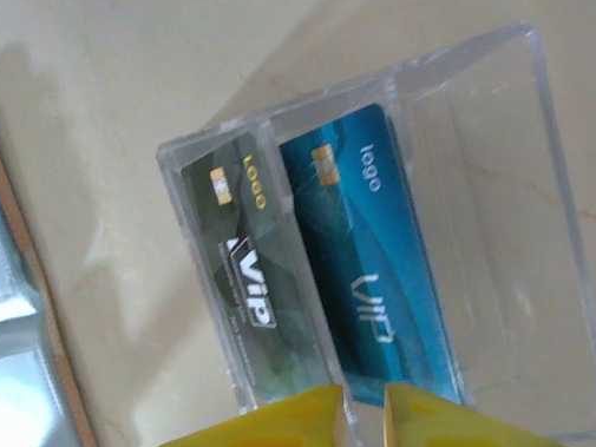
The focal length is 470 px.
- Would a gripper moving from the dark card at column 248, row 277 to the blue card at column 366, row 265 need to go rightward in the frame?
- yes
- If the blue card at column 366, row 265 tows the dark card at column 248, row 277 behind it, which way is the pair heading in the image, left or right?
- right
